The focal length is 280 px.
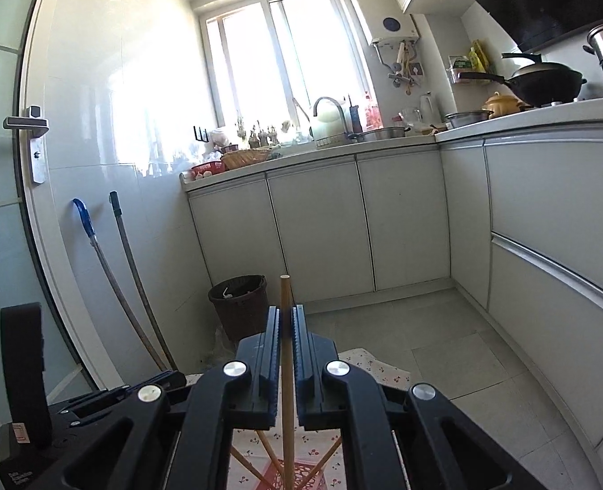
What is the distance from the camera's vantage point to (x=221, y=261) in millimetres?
1316

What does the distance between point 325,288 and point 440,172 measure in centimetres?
78.1

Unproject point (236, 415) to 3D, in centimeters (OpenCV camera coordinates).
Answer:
(-1.7, 4.6, 6.3)

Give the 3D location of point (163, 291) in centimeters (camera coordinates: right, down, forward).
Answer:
(-52.0, 17.8, 93.7)

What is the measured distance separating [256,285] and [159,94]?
1043 mm

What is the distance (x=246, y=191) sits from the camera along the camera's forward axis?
1216mm

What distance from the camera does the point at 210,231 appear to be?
1.278 metres

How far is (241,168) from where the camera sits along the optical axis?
1173mm

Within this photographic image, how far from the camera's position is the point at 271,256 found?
128.9 cm

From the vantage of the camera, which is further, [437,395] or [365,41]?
[365,41]

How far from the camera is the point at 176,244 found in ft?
3.581

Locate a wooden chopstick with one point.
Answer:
(286, 380)

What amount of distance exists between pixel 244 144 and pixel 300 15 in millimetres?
1126

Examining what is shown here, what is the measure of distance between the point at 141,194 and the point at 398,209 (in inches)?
42.29

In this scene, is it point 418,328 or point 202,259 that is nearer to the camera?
point 418,328

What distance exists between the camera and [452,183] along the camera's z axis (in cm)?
105.7

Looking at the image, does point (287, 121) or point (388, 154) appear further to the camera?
point (287, 121)

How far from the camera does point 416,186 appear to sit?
1.150 m
